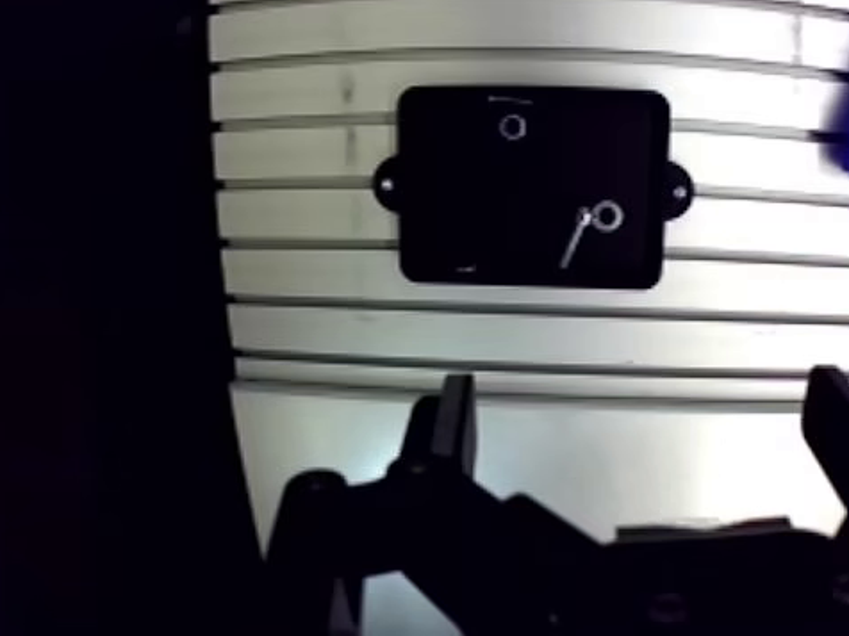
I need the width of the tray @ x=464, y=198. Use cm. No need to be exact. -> About 15 centimeters.
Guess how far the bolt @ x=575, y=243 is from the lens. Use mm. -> Around 514 millimeters.
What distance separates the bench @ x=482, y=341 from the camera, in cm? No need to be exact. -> It's about 55 centimeters away.
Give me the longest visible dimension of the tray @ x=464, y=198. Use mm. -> I make the tray @ x=464, y=198 about 244 millimeters.
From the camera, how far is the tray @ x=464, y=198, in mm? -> 508 millimeters or so.
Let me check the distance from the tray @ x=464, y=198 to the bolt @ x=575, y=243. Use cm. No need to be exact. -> I get 9 centimeters.
